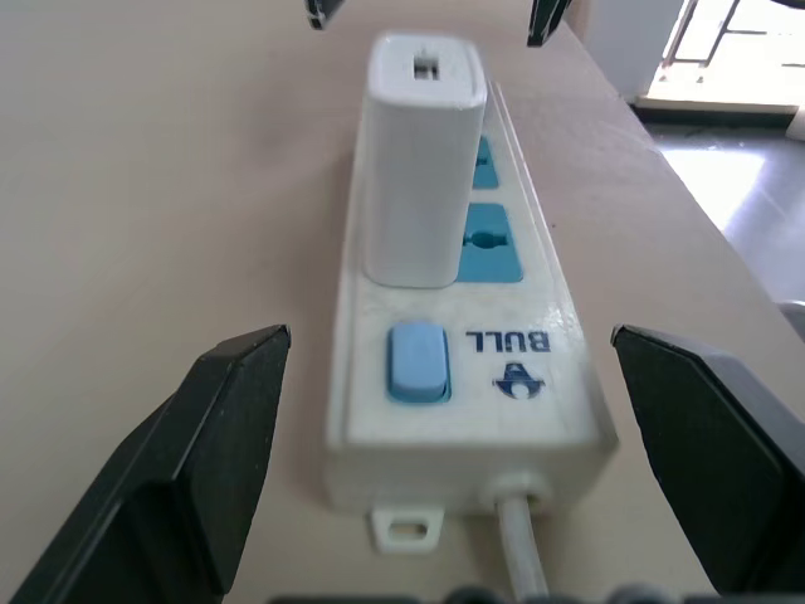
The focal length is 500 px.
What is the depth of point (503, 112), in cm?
19.2
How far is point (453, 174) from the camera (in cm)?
10.1
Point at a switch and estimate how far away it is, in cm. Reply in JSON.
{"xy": [415, 361], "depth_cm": 10.3}
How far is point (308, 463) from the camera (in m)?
0.124
